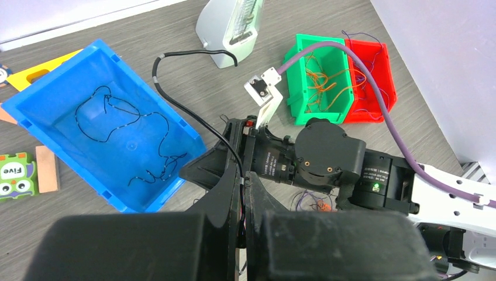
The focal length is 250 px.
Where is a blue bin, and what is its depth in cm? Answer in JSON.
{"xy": [90, 109], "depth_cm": 44.4}
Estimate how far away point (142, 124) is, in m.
0.465
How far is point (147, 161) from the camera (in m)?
0.458
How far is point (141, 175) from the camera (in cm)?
45.1
